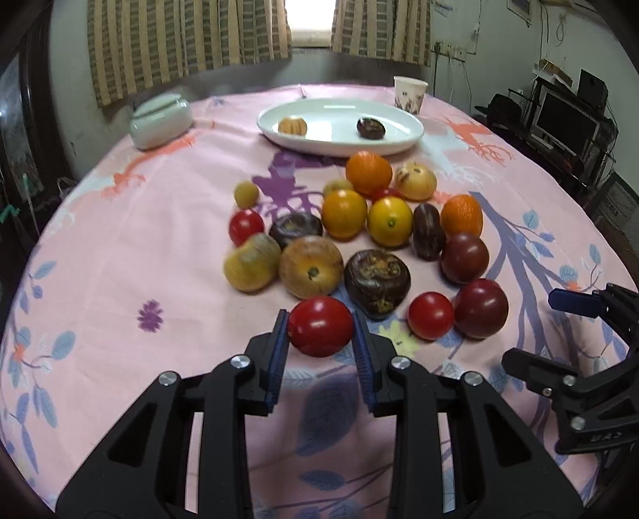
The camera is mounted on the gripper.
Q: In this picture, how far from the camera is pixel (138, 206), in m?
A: 0.236 m.
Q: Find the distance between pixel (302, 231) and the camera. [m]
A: 0.182 m.
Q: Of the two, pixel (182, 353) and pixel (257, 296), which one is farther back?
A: Pixel (257, 296).
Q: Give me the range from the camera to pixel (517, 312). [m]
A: 0.148 m.
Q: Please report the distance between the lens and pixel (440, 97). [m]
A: 1.000 m.
